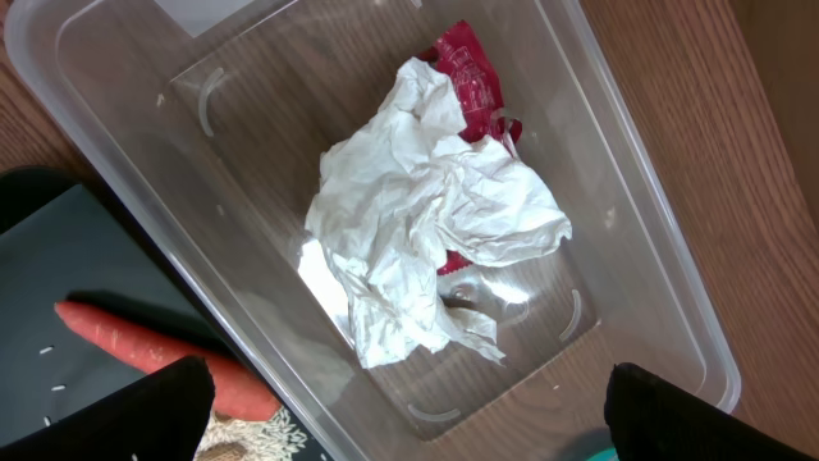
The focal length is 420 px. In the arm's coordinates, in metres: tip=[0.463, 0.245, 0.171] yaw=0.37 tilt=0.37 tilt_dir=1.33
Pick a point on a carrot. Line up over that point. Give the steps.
Carrot: at (143, 347)
Where the gripper would land: (356, 255)
Offset right in the picture ≈ -0.116 m
Offset up in the picture ≈ -0.053 m
Picture right, in the arm's axes = (cos(yaw), sin(yaw)) = (cos(0.37), sin(0.37)) = (0.932, 0.362)
Picture up, in the arm's axes = (-sin(yaw), cos(yaw)) = (-0.362, 0.932)
Move = offset right × picture right + offset up × picture up = -0.116 × (0.932, 0.362) + (-0.053) × (-0.362, 0.932) = (-0.089, -0.091) m
Target = tip + move = (0.463, 0.245) + (-0.089, -0.091) = (0.374, 0.154) m
Distance to move = √((-0.089)² + (-0.091)²) = 0.127 m
Lined up to begin with (within 0.02 m)? 0.127 ≥ 0.02, so no
